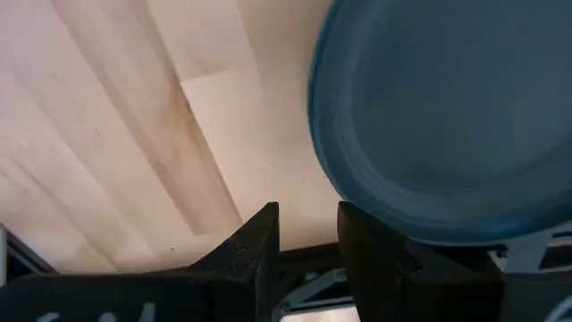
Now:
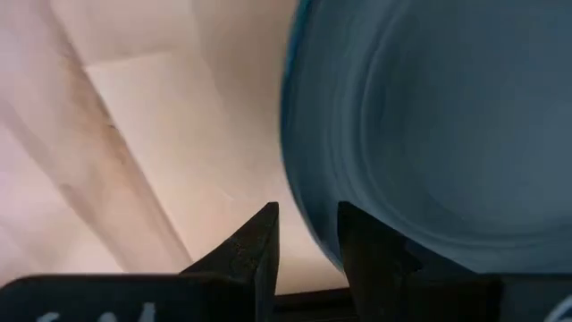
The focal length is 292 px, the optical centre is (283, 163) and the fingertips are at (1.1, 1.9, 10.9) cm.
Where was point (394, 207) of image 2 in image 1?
[387, 167]
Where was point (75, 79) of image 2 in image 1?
[173, 90]
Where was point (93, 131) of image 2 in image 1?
[180, 124]
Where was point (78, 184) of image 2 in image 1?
[165, 162]
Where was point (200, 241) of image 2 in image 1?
[247, 201]
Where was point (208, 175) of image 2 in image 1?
[256, 151]
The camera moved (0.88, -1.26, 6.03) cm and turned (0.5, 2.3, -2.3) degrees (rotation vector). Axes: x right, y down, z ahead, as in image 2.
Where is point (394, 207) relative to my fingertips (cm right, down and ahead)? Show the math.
Same point in image 1: (387, 167)
Lens distortion: small
With the camera's turn undone = (387, 167) rotated by (-0.5, -2.3, 2.3) degrees = (374, 173)
Disparity in y = 173 - 207 = -34 px
Pixels from centre = 173 - 163 = 10 px
Depth = (focal length * move down - pixels from centre * move ahead) / disparity = (292 * (-1.26) - 10 * 6.03) / (-34) = (-367.92 - 60.3) / (-34) = -428.22 / (-34) = 12.6 cm
Right of the camera = (x - centre x) * depth / focal length = (394 - 283) * 12.6 / 292 = 4.8 cm
Down from the camera = (y - centre y) * depth / focal length = (207 - 163) * 12.6 / 292 = 1.9 cm
Offset = (right, down, depth) - fingertips = (4.8, 1.9, 12.6) - (1.1, 1.9, 10.9) = (3.7, 0.0, 1.7) cm
Would the fingertips close on that exact spot? no
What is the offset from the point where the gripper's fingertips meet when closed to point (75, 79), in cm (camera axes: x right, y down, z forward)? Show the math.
Same point in image 1: (173, 90)
Lens distortion: small
With the camera's turn undone = (173, 90) rotated by (-0.5, -2.3, 2.3) degrees = (163, 87)
Disparity in x = 163 - 75 = 88 px
Pixels from centre = 163 - 283 = -120 px
Depth = (focal length * move right - pixels from centre * move ahead) / disparity = (292 * 0.88 - (-120) * 6.03) / 88 = (256.96 - (-723.6)) / 88 = 980.56 / 88 = 11.1 cm
Right of the camera = (x - centre x) * depth / focal length = (75 - 283) * 11.1 / 292 = -7.9 cm
Down from the camera = (y - centre y) * depth / focal length = (79 - 163) * 11.1 / 292 = -3.2 cm
Offset = (right, down, depth) - fingertips = (-7.9, -3.2, 11.1) - (1.1, 1.9, 10.9) = (-9.0, -5.1, 0.2) cm
Would the fingertips close on that exact spot? no
